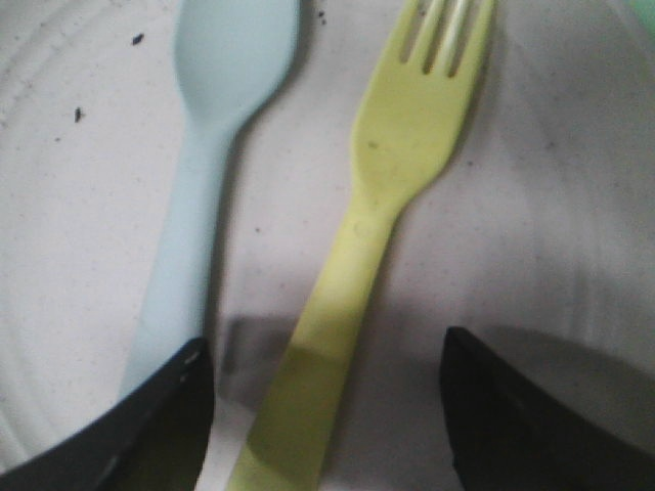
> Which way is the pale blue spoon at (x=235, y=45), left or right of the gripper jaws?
left
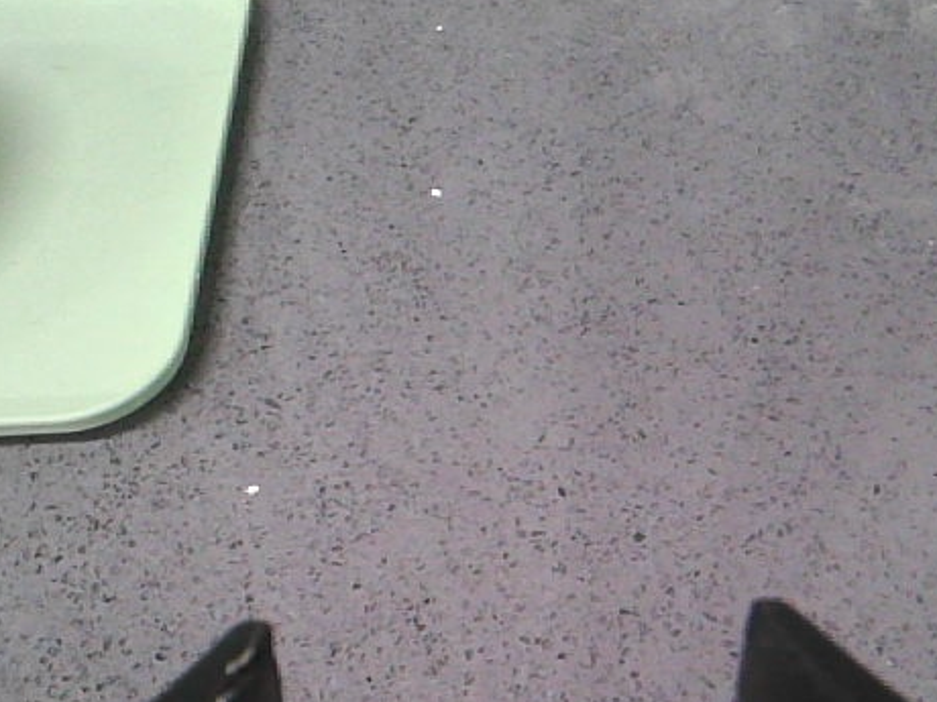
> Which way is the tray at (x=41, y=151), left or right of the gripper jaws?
left
